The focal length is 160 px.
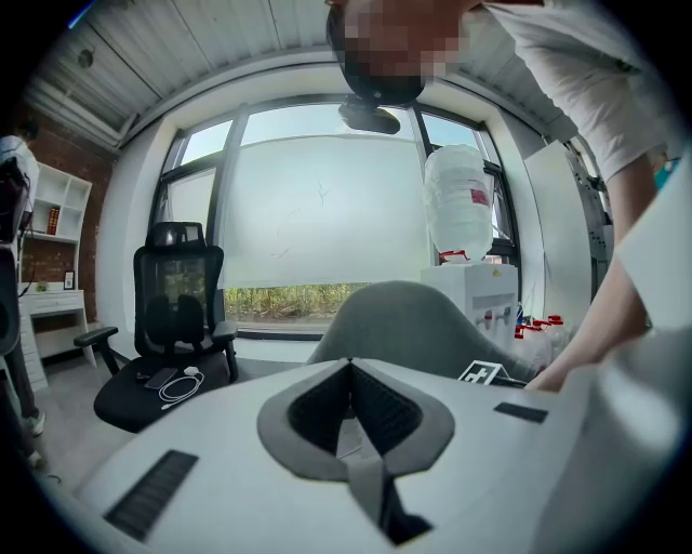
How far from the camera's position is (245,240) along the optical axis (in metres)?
1.088

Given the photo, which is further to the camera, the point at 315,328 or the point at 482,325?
the point at 315,328

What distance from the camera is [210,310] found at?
0.678 meters

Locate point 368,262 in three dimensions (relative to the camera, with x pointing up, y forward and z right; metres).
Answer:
(0.099, 1.108, 0.145)

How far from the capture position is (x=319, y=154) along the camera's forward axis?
1098 mm

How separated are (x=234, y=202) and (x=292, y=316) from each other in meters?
1.015

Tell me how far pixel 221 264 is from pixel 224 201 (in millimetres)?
687

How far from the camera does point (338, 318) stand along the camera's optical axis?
338mm

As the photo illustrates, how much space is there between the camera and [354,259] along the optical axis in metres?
1.106

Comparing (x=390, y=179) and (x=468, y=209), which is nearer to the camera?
(x=468, y=209)

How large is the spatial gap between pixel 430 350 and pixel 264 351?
895 millimetres

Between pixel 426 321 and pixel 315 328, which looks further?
pixel 315 328

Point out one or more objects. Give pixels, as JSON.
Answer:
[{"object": "water dispenser", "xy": [466, 292]}, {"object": "black office chair", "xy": [177, 315]}]

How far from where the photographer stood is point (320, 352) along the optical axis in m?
0.296

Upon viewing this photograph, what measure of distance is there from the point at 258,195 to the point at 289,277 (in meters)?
0.689

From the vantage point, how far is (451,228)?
0.532m

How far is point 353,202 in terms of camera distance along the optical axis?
3.627ft

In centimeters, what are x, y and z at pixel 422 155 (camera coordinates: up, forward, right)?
(99.6, 108.3, 61.5)
